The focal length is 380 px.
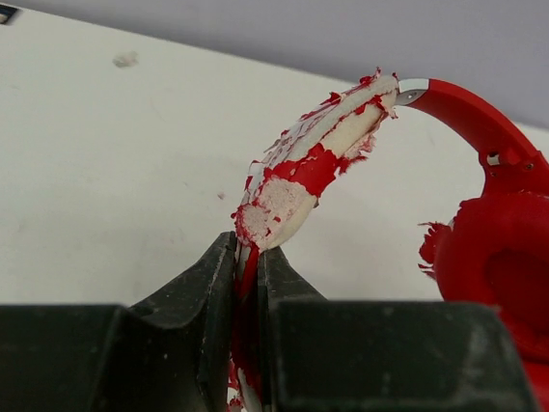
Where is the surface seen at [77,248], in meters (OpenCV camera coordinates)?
(-0.174, 0.037, 0.327)

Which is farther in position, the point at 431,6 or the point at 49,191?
the point at 431,6

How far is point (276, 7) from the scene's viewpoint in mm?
428

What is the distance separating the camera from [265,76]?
18.43 inches

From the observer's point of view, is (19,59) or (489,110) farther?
(19,59)

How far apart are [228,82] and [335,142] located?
352 mm

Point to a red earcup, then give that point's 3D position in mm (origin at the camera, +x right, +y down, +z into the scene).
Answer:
(511, 256), at (101, 21, 164)

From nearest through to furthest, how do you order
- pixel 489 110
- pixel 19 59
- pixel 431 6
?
pixel 489 110 < pixel 431 6 < pixel 19 59

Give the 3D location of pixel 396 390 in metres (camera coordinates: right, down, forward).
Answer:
(0.010, 0.015, 0.031)

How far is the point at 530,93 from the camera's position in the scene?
46.1cm

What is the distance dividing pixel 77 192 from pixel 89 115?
98mm

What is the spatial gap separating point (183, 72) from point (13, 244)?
26.3 centimetres

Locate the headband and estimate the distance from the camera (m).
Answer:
(314, 169), 0.131 m

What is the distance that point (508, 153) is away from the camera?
17.1cm

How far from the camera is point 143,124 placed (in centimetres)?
40.4

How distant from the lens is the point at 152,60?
1.489 feet

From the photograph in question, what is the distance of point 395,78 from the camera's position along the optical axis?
0.144m

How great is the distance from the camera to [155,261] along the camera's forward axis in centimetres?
33.3
